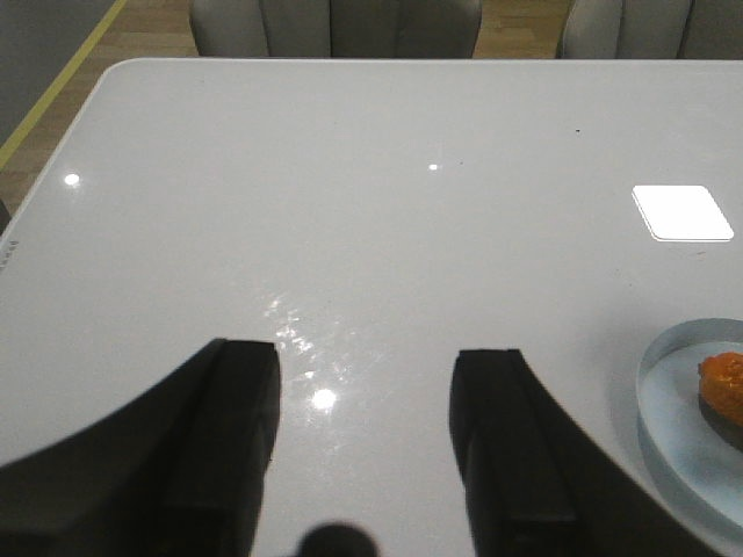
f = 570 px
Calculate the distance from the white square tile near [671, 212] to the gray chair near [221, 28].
approximately 73.3 cm
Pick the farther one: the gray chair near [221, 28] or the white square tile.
the gray chair
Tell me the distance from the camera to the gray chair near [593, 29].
approximately 91.3 cm
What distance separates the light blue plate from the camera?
approximately 41.0 cm
